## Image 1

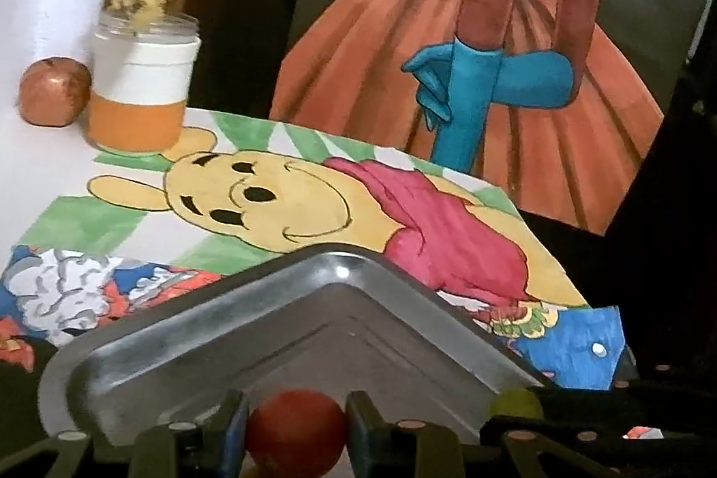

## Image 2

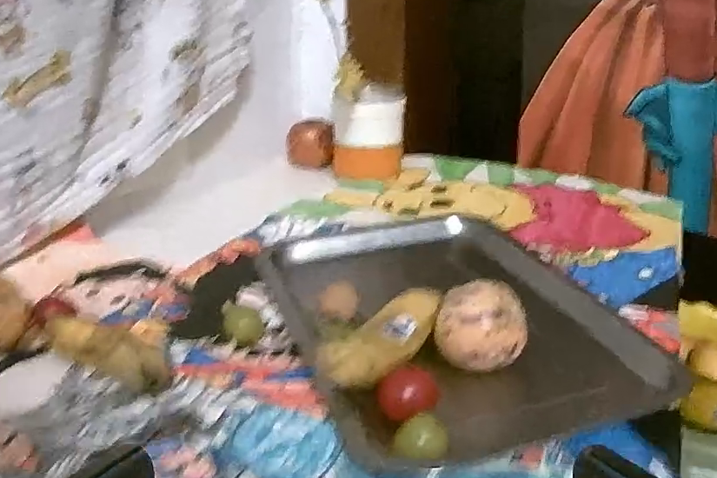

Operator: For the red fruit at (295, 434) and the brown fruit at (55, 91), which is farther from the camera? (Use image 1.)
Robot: The brown fruit.
